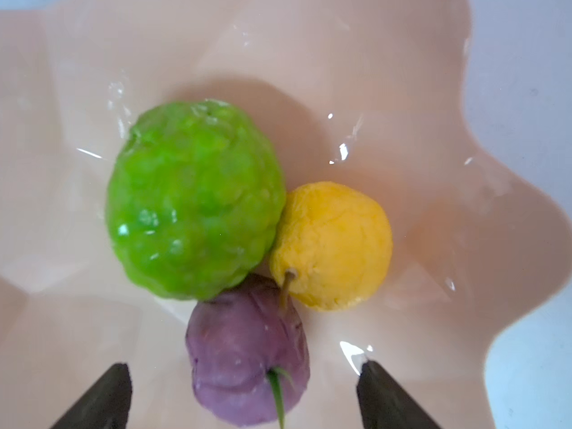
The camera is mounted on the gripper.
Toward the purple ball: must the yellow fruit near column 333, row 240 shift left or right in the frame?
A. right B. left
B. left
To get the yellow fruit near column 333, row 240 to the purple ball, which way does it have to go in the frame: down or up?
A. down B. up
A. down
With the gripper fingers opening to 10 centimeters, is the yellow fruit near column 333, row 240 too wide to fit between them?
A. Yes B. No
B. No
